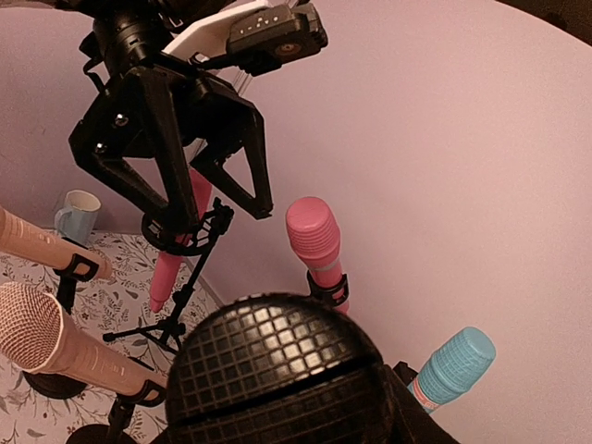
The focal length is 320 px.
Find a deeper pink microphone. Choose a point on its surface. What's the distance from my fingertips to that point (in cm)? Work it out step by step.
Where the fingertips would meet: at (301, 381), depth ≈ 9.3 cm
Deeper pink microphone: at (311, 224), depth ≈ 24.6 cm
Forward = object depth - fingertip depth = 24.6 - 9.3 = 15.3 cm
Right of the fingertips ≈ 1.0 cm
Down from the fingertips ≈ -4.9 cm
Straight-line distance = sqrt(forward^2 + right^2 + down^2) = sqrt(15.3^2 + 1.0^2 + (-4.9)^2) = 16.1 cm
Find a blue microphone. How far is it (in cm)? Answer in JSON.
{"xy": [463, 360], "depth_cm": 19.4}
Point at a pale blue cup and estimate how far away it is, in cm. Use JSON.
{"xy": [75, 221], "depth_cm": 54.7}
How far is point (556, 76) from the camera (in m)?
0.401
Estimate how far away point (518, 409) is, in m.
0.402
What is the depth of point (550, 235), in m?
0.413
